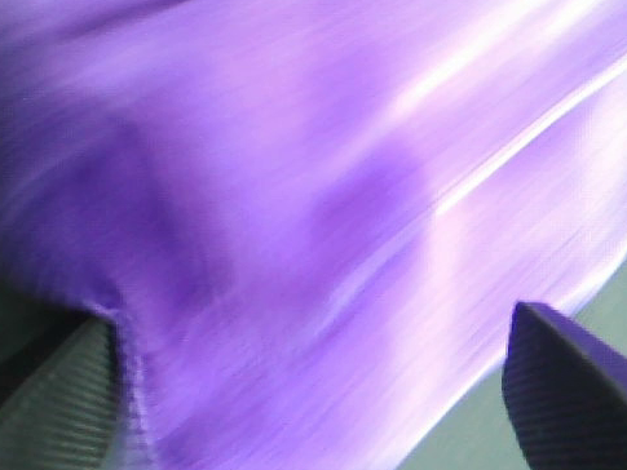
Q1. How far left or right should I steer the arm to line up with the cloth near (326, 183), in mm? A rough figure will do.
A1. 4 millimetres right.

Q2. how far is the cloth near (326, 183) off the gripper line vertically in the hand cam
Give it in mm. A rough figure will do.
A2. 26 millimetres up.

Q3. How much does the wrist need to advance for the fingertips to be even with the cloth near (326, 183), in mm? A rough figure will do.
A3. 19 millimetres.

